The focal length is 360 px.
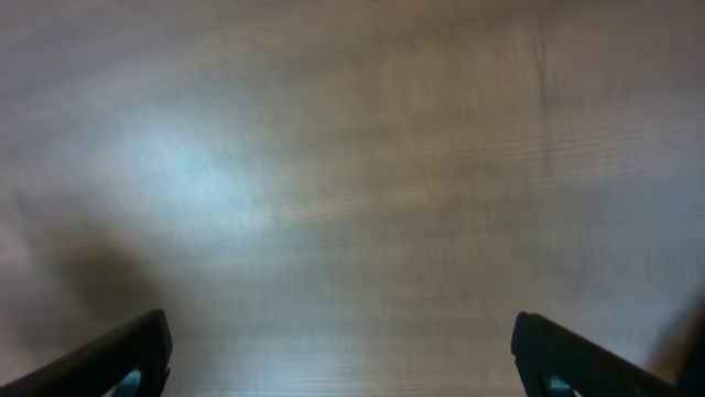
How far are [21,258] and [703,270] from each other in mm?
518

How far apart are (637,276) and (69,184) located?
0.427m

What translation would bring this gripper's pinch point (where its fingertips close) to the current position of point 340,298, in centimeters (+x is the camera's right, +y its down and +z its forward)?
(-0.6, 3.6, 15.7)

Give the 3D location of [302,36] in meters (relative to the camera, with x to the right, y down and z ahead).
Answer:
(-0.032, -0.111, 0.247)

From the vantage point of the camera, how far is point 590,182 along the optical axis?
0.682ft

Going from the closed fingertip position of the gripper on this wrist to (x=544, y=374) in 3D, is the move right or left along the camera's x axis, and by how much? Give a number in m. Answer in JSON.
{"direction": "right", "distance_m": 0.045}

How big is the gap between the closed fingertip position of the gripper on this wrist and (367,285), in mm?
154

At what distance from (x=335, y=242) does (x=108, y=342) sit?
18.2 cm

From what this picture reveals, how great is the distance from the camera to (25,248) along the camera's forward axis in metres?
0.326

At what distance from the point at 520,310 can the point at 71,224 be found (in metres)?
0.365

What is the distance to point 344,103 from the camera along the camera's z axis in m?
0.242

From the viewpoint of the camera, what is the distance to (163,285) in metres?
0.290

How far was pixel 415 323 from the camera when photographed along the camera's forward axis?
0.785 ft

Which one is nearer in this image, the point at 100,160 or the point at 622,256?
the point at 622,256

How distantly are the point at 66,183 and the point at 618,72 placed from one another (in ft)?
1.373

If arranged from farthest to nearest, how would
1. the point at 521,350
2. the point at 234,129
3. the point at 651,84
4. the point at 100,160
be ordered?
the point at 100,160 → the point at 234,129 → the point at 651,84 → the point at 521,350

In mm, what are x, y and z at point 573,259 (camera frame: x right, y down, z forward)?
(134, 37, 213)

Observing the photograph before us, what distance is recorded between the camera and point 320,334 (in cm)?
25.7

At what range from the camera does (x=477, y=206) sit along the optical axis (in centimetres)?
22.5

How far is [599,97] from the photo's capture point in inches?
8.03

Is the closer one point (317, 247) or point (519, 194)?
point (519, 194)

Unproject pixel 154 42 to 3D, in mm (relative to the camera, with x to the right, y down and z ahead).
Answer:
(-152, -121, 277)

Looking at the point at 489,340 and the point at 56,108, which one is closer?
the point at 489,340

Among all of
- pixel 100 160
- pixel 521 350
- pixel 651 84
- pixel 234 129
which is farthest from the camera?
pixel 100 160

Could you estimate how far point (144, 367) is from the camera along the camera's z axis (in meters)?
0.082

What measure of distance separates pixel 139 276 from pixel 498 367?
0.282 meters

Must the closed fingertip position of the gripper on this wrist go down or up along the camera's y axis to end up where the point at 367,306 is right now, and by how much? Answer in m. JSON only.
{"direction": "down", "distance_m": 0.040}
